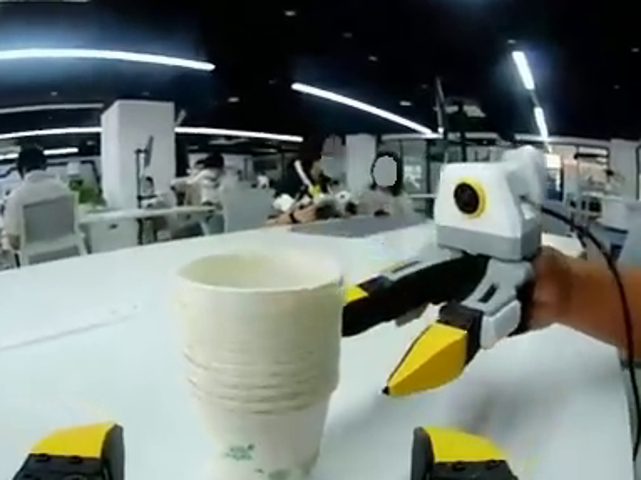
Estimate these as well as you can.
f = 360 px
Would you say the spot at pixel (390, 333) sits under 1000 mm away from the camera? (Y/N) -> Y
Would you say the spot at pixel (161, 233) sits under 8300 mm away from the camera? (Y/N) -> Y
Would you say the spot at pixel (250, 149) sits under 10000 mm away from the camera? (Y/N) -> Y
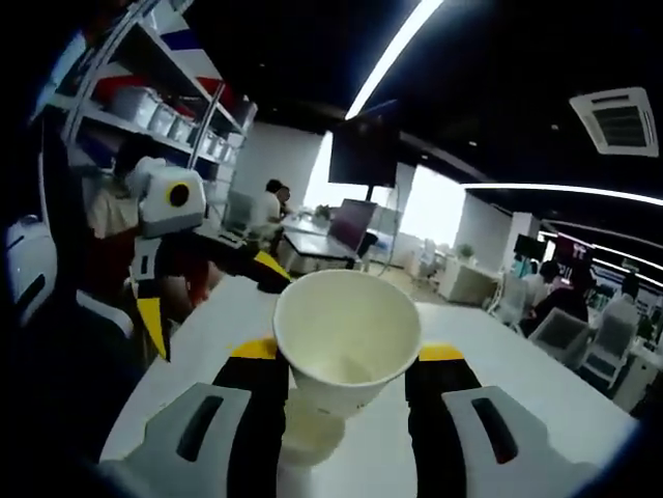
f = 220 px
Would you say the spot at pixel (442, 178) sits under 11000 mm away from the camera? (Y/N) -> Y
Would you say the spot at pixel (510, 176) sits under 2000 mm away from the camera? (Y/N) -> N
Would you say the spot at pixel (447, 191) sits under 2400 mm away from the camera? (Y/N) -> N
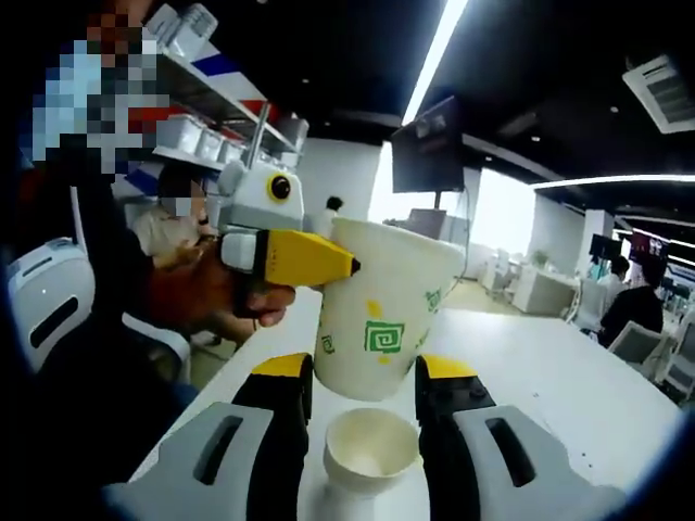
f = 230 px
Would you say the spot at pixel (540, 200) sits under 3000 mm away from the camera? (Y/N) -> N
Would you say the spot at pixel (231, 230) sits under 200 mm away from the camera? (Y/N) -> Y
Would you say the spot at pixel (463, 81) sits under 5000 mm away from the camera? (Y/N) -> Y
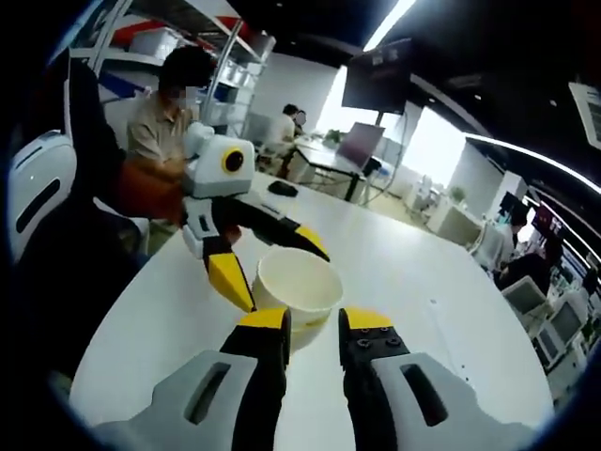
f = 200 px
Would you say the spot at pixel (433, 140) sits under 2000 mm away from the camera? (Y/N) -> N
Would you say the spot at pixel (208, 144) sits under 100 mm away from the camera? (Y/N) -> N
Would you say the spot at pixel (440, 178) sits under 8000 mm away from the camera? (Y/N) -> Y
